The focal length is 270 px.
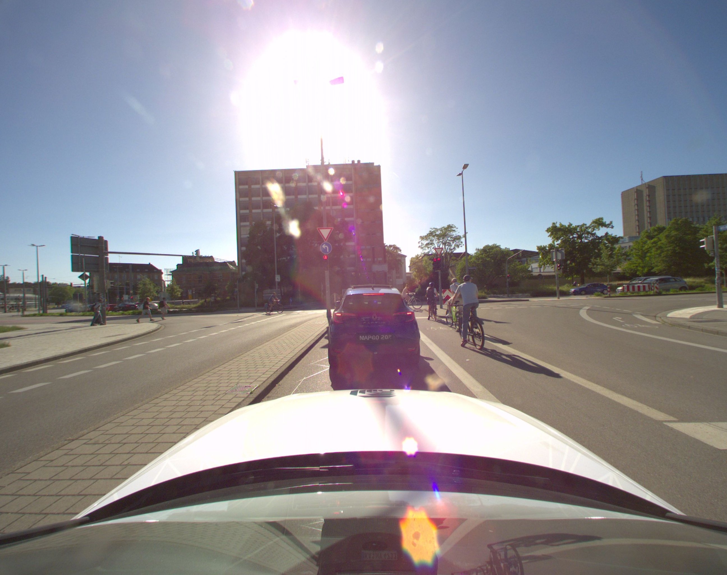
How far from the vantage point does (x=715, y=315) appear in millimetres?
10124

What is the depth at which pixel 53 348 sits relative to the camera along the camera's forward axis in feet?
29.8

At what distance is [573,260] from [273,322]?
48309 millimetres

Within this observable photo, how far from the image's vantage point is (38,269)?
190ft

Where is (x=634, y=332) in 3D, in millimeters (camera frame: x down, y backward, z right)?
(1387, -8197, 8018)

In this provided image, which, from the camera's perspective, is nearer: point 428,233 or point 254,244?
point 254,244

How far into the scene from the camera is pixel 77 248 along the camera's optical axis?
18.5 metres

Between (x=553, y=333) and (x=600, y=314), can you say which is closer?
(x=553, y=333)

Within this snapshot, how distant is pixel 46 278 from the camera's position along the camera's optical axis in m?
53.7

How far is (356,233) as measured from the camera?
262 ft

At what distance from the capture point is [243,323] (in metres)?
14.5

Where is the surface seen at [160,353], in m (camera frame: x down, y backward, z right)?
(1.81, -7.43, -5.70)

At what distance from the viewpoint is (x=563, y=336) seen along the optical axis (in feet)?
26.0

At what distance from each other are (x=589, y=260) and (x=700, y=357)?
46041 millimetres

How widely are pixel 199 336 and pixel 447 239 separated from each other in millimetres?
60743

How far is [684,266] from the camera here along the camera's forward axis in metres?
44.8

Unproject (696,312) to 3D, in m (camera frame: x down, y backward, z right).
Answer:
(1.06, -11.12, 13.40)

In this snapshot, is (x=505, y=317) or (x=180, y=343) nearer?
(x=180, y=343)

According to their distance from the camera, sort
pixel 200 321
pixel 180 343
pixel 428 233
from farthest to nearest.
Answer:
pixel 428 233
pixel 200 321
pixel 180 343

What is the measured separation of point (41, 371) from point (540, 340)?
1232 cm

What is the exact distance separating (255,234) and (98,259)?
31.9 metres

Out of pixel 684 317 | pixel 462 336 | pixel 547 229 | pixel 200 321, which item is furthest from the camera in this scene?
pixel 547 229

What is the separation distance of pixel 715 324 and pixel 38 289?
310 feet
